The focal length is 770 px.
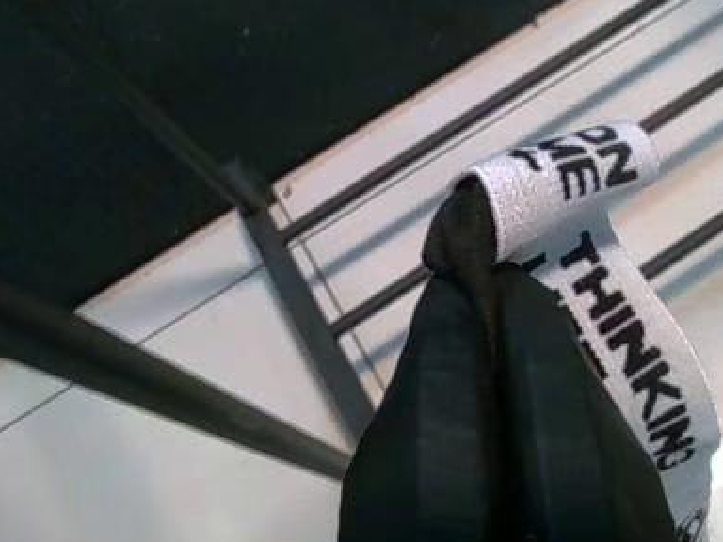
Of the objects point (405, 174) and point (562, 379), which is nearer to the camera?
point (562, 379)

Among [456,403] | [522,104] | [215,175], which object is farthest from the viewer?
[522,104]

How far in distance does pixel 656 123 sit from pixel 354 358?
1.237 feet

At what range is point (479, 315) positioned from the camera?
8.4 cm

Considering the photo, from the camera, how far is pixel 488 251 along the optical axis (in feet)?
0.31

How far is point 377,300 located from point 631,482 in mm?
647

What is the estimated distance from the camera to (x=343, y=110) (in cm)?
85.2

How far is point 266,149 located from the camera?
0.86m

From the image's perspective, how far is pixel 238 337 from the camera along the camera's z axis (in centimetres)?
79.1

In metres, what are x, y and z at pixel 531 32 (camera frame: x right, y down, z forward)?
(0.191, -0.267, 0.826)

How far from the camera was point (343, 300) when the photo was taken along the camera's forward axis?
778mm

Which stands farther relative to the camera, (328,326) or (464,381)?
(328,326)

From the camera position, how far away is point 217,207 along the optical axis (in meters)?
0.86

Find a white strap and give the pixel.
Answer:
(614, 341)

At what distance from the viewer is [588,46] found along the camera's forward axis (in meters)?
0.69

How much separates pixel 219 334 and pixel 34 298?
1.941ft

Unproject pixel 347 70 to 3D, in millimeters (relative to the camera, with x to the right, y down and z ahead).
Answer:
(-16, -231, 867)

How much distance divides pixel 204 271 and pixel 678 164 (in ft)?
1.65
